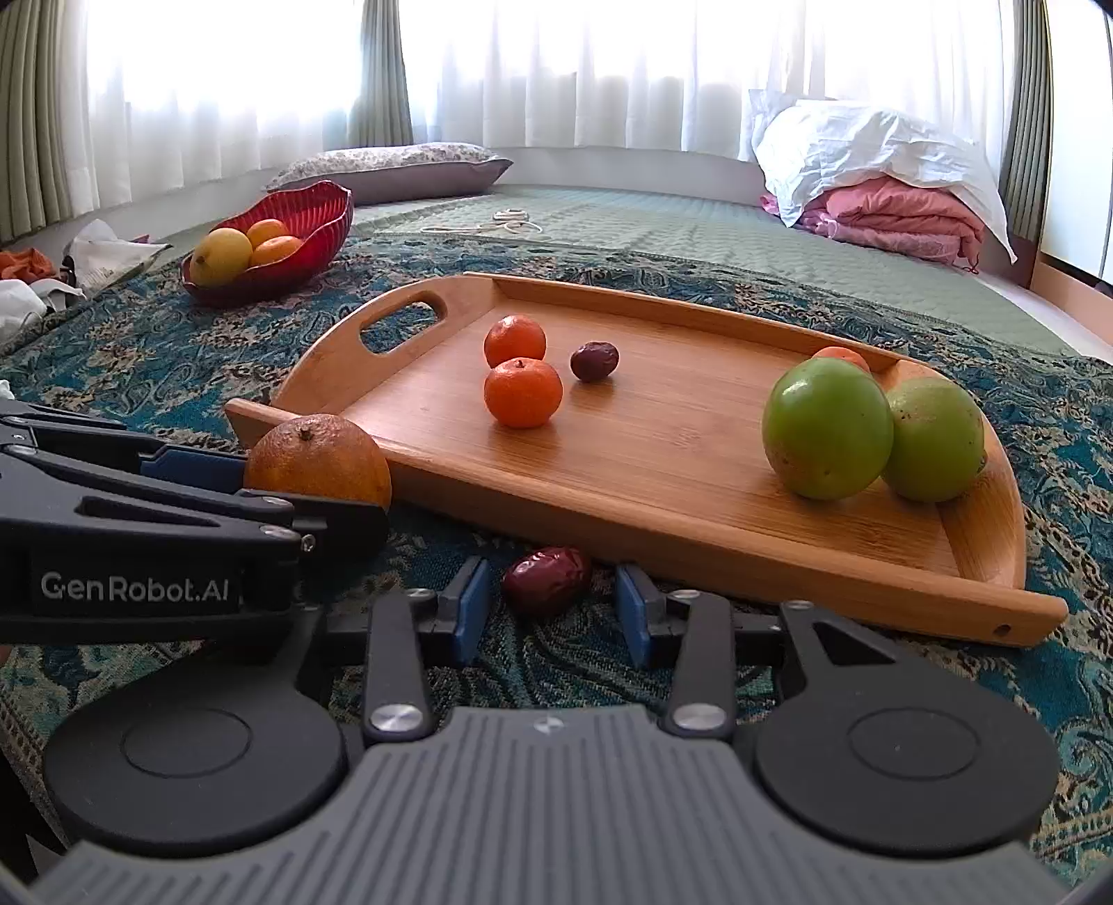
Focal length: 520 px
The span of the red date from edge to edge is 2.9 centimetres.
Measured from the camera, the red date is 15.7 centimetres away.
